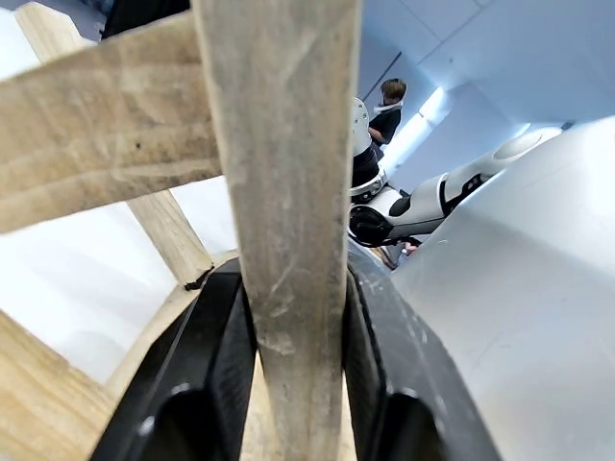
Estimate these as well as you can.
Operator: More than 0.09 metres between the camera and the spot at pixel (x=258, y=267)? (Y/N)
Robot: N.
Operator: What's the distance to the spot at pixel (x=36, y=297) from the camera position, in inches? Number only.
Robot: 7.0
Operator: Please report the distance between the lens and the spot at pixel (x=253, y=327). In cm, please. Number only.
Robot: 7.5
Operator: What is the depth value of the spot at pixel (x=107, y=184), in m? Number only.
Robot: 0.075
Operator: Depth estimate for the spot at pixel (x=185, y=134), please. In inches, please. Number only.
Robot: 2.6
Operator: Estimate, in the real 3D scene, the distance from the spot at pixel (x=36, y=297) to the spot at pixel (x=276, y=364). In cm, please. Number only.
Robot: 18.6
